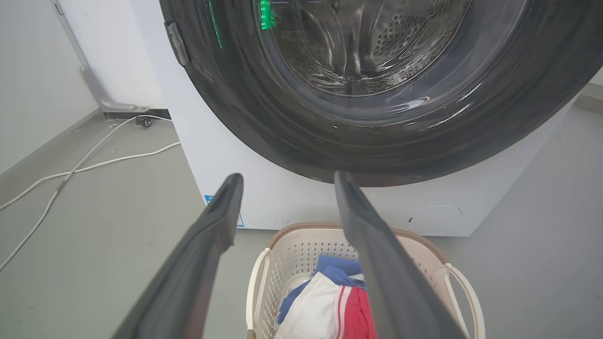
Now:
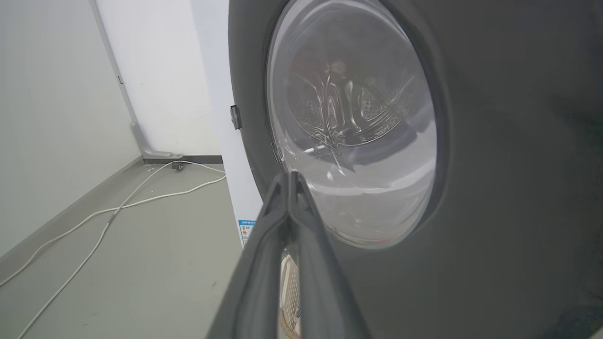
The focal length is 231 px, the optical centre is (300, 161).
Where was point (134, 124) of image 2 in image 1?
[85, 68]
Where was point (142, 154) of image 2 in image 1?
[100, 107]
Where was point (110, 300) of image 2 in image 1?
[53, 290]
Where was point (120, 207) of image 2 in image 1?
[73, 171]
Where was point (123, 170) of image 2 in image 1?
[76, 126]
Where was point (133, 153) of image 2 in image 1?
[88, 105]
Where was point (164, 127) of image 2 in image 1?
[122, 73]
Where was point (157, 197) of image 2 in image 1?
[117, 159]
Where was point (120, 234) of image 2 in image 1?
[70, 205]
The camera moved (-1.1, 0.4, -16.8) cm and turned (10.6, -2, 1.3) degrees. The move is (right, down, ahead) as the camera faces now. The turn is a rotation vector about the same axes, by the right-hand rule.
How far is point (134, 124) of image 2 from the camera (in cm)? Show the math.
Match in image 1: (85, 68)
Lens distortion: too large to triangulate
Depth by eye ≈ 114.8 cm
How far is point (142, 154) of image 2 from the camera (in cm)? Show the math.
Match in image 1: (100, 107)
Lens distortion: too large to triangulate
Depth by eye ≈ 121.1 cm
